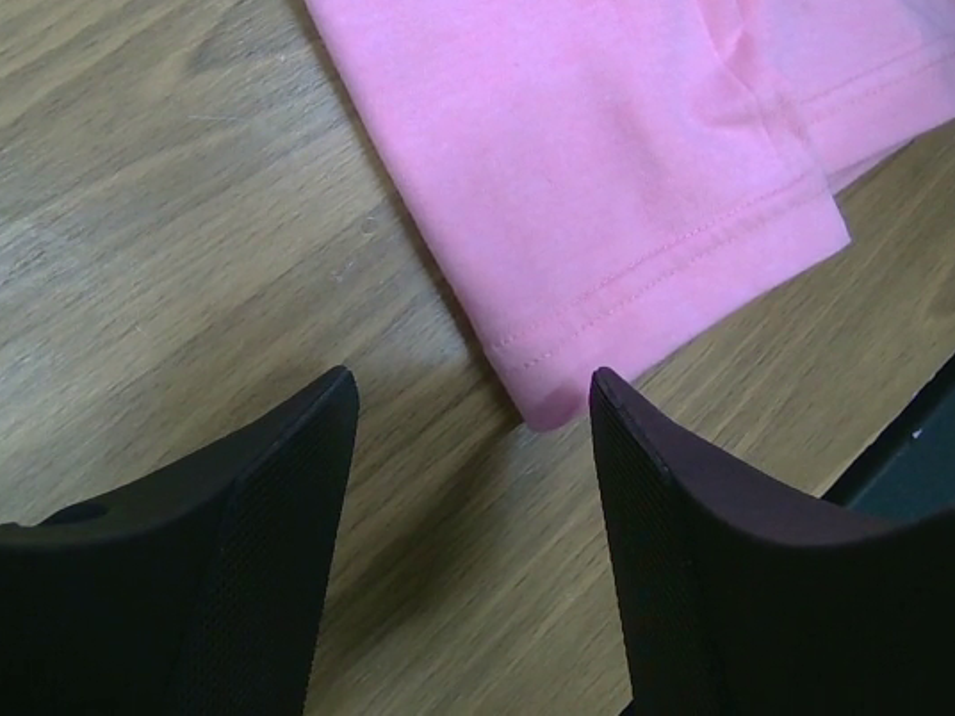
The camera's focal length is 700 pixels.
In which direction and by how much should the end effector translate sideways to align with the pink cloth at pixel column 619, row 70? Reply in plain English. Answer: Relative to the jaws, the side-to-side position of the pink cloth at pixel column 619, row 70 is 3.6cm right.
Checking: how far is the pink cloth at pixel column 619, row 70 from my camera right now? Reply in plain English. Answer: The pink cloth at pixel column 619, row 70 sits 17.1cm from the camera.
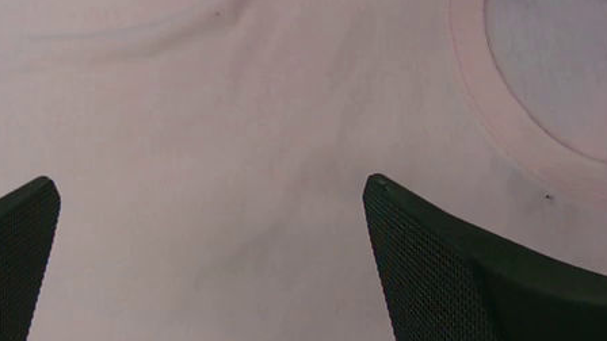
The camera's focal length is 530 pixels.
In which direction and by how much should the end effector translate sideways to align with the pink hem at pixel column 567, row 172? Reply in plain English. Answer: Relative to the jaws, the side-to-side position of the pink hem at pixel column 567, row 172 is 15.7cm right.
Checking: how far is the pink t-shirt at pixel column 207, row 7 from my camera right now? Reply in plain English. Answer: The pink t-shirt at pixel column 207, row 7 sits 31.3cm from the camera.
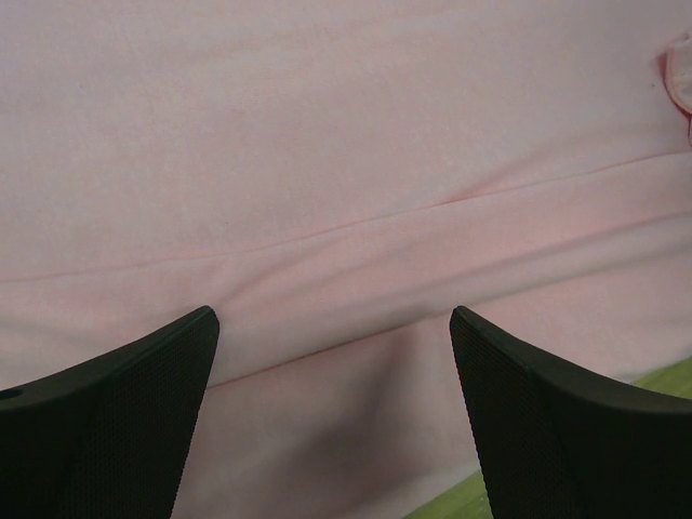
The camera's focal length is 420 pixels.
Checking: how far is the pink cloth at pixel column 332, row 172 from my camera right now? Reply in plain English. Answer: The pink cloth at pixel column 332, row 172 sits 17.6cm from the camera.
